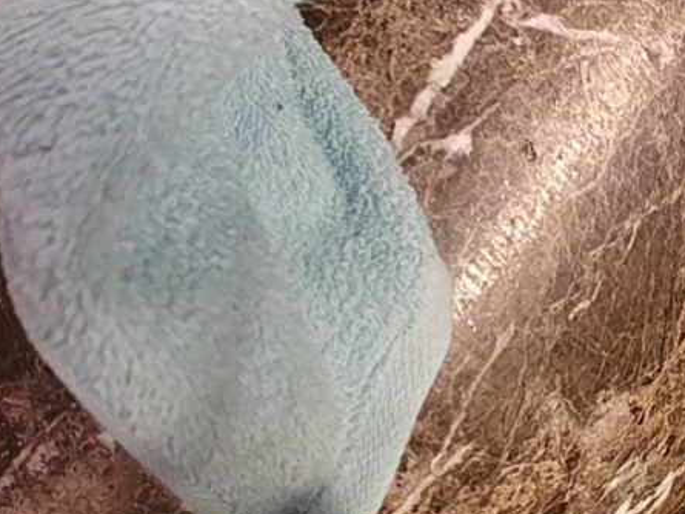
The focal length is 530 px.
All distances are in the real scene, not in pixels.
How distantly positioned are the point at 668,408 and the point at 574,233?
79 mm

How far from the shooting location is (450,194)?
0.445ft

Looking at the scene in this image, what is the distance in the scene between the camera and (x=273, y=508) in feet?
0.30

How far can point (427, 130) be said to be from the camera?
0.13m

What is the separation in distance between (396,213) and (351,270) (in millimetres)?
16

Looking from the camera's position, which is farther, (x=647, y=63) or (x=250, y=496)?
(x=647, y=63)

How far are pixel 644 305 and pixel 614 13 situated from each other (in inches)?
3.52

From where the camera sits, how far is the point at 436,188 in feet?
0.44

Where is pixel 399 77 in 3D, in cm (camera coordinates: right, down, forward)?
(1.5, -4.5, 12.9)

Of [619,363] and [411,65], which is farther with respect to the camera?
[619,363]

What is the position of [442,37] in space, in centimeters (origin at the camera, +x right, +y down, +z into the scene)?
(2.7, -5.7, 12.9)

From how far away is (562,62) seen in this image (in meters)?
0.13

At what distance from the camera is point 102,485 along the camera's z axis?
0.14 m

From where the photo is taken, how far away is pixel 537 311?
14.5 centimetres

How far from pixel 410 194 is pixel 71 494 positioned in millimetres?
131

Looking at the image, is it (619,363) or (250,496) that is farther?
(619,363)

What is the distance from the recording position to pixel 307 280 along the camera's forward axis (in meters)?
0.11
